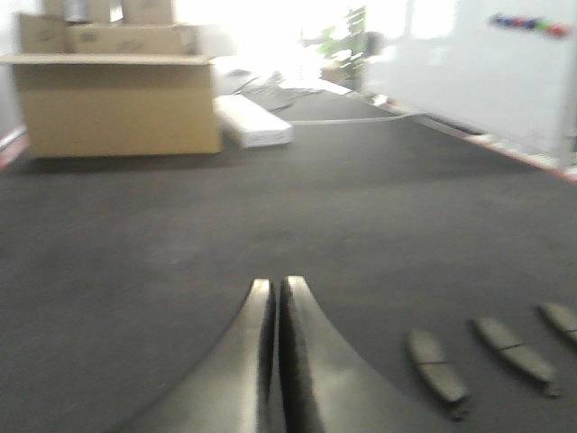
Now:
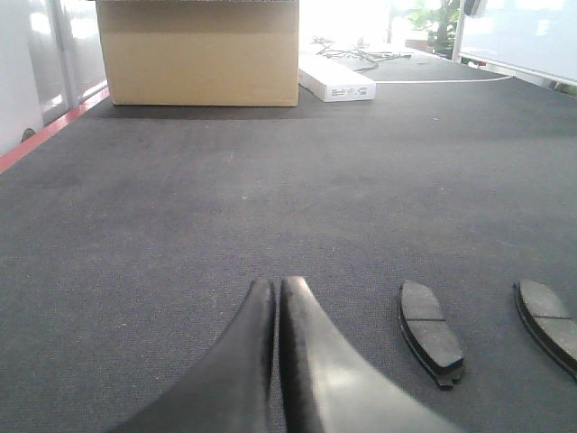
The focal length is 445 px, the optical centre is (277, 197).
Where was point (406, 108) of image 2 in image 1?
[319, 152]
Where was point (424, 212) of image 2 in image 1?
[334, 264]
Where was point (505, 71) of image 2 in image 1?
[404, 107]
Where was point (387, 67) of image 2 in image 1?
[300, 105]
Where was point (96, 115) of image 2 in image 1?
[16, 171]
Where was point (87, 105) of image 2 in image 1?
[3, 159]
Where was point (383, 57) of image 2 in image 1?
[296, 93]
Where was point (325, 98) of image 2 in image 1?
[245, 144]
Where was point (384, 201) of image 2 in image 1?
[301, 255]
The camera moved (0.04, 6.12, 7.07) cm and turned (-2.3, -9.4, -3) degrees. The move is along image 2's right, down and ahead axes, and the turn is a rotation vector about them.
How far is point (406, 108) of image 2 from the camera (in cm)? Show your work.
In image 1: (319, 152)
Lens distortion: small
Corrected for the turn = (319, 152) rotated by (2.3, 9.4, 3) degrees = (398, 137)
Parallax in y = 137 - 108 = 29 px
Pixels from centre = 137 - 197 = -60 px
Depth = (focal length · move down - pixels from centre · move ahead) / parallax = (445 · 6.12 - (-60) · 7.07) / 29 = (2723.4 - (-424.2)) / 29 = 3147.6 / 29 = 108.5 cm
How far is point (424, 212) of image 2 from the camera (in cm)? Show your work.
In image 1: (334, 264)
Lens distortion: small
Corrected for the turn = (334, 264) rotated by (2.3, 9.4, 3) degrees = (407, 253)
Parallax in y = 253 - 212 = 41 px
Pixels from centre = 253 - 197 = 56 px
Depth = (focal length · move down - pixels from centre · move ahead) / parallax = (445 · 6.12 - 56 · 7.07) / 41 = (2723.4 - 395.92) / 41 = 2327.48 / 41 = 56.8 cm
